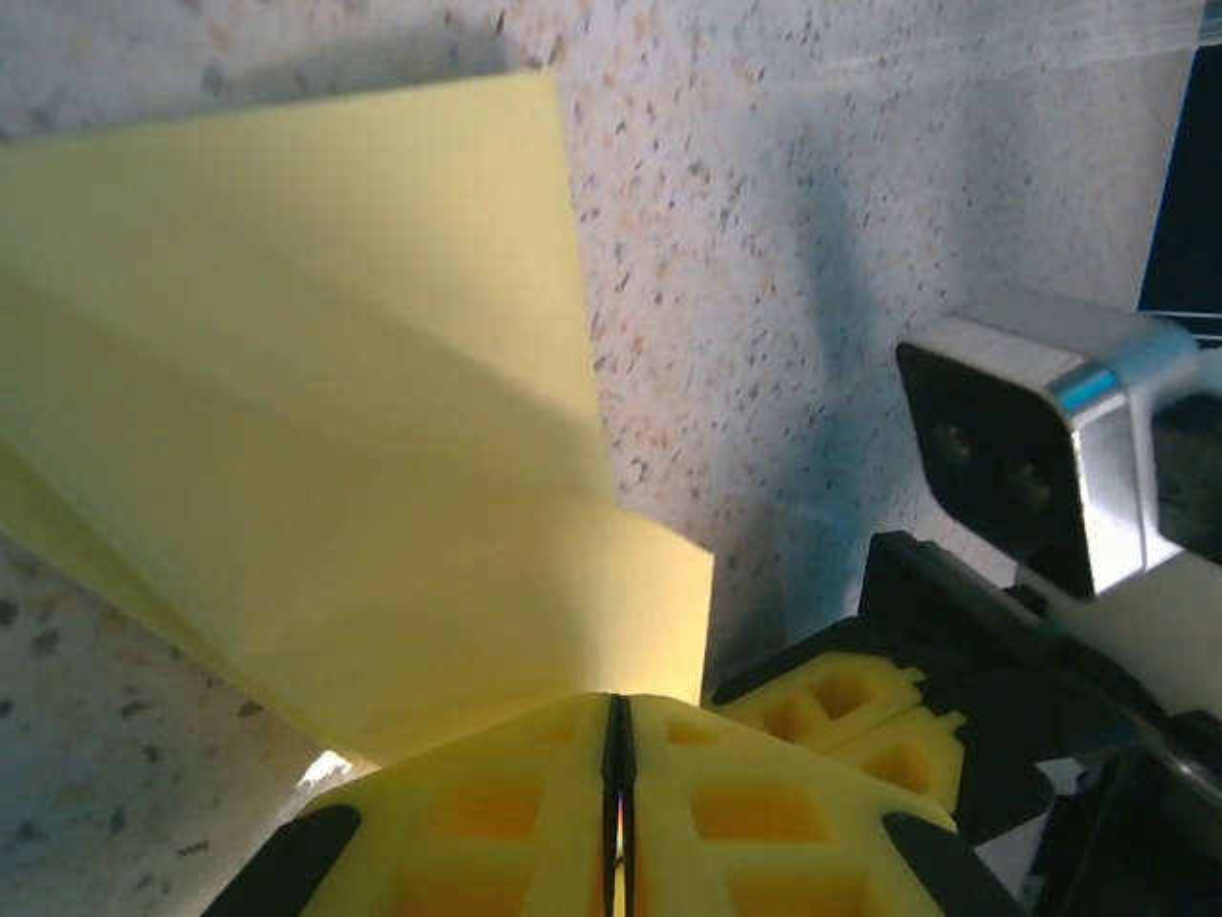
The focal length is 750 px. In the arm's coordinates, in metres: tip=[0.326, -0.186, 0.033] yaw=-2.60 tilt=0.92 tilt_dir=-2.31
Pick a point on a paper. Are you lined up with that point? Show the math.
Paper: pixel (298, 402)
Going straight down, the gripper lands at: (514, 678)
Offset right in the image: about -0.027 m
Offset up in the image: about 0.043 m
Image right, in the arm's axes = (cos(yaw), sin(yaw)) = (cos(-2.60), sin(-2.60)) = (-0.857, -0.516)
Image up, in the arm's axes = (-sin(yaw), cos(yaw)) = (0.516, -0.857)
Move = offset right * image right + offset up * image up = -0.027 * (-0.857, -0.516) + 0.043 * (0.516, -0.857) = (0.045, -0.023) m
New position = tip + move = (0.326, -0.186) + (0.045, -0.023) = (0.371, -0.209) m
Length of the move = sqrt(0.045^2 + (-0.023)^2) = 0.051 m
Lined up (within 0.02 m)? 0.051 >= 0.02, so no
